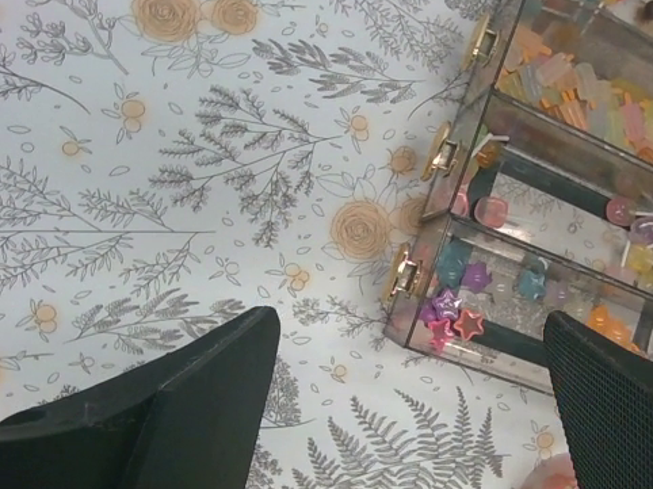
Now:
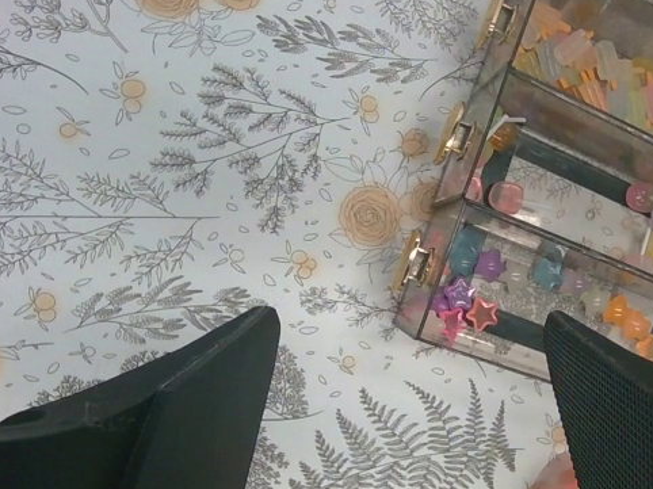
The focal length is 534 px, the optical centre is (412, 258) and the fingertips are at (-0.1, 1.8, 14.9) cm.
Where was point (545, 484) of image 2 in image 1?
out of view
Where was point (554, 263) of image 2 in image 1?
[538, 275]
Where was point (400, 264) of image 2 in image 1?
[389, 277]
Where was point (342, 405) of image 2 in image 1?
[333, 413]
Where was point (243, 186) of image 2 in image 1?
[238, 202]
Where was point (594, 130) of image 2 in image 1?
[574, 148]
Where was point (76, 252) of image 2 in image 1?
[77, 265]
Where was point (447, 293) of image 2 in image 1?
[435, 304]
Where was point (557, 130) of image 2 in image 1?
[540, 148]
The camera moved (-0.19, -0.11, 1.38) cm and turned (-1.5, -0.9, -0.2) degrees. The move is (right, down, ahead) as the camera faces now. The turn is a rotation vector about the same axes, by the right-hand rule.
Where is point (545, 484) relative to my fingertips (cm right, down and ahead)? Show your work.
In image 1: out of view, so can't triangulate
Depth ≈ 35.2 cm
Right of the camera ≈ 8.9 cm
Down from the camera ≈ 15.0 cm
Offset = (right, down, depth) - fingertips = (8.9, 15.0, 35.2) - (-0.1, 1.8, 14.9) = (9.0, 13.2, 20.3) cm
Between the fingers? no
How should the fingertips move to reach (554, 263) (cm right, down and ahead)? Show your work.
In image 1: (538, 275)
Lens distortion: small
Without the rotation = (538, 275) rotated by (1.5, 0.9, 0.2) degrees = (547, 262)
Disparity in x = 547 - 554 = -7 px, too small to triangulate
Depth ≈ 36.0 cm
Right of the camera = (x - centre x) * depth / focal length = (554 - 412) * 36.0 / 534 = 9.6 cm
Down from the camera = (y - centre y) * depth / focal length = (263 - 258) * 36.0 / 534 = 0.3 cm
Offset = (right, down, depth) - fingertips = (9.6, 0.3, 36.0) - (-0.1, 1.8, 14.9) = (9.7, -1.5, 21.1) cm
Between the fingers? no
